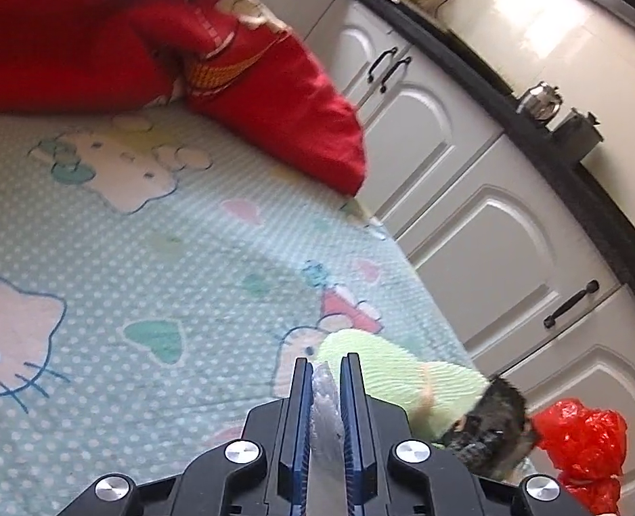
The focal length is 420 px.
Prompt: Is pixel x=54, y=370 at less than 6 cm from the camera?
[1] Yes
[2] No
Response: [2]

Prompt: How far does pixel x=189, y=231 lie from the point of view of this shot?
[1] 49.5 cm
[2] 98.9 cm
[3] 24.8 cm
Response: [3]

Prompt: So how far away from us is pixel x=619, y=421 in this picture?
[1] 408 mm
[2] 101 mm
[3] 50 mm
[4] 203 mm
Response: [4]

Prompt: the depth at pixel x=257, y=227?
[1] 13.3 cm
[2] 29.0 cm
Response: [2]

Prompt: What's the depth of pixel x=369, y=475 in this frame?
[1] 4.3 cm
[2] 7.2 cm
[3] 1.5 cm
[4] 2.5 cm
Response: [2]

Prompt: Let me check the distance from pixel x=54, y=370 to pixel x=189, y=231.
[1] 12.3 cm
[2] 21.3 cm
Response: [1]

